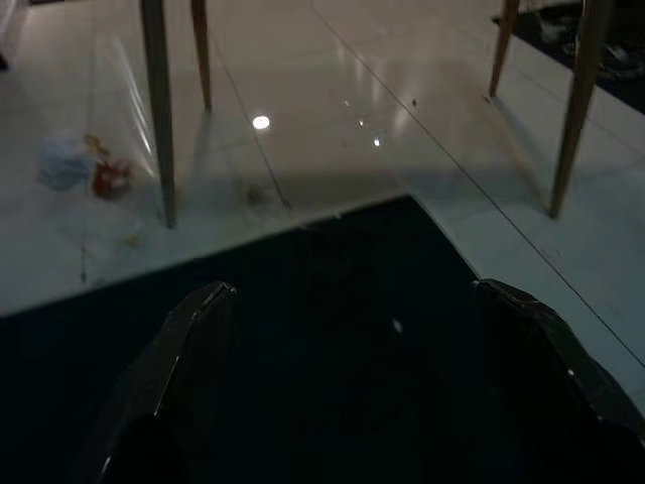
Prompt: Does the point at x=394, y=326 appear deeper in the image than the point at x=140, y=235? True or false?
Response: false

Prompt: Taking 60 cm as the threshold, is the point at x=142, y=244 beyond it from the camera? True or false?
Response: true

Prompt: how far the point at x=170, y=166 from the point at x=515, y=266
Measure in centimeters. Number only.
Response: 83.8

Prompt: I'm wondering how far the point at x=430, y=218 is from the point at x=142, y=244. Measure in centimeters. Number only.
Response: 73.1

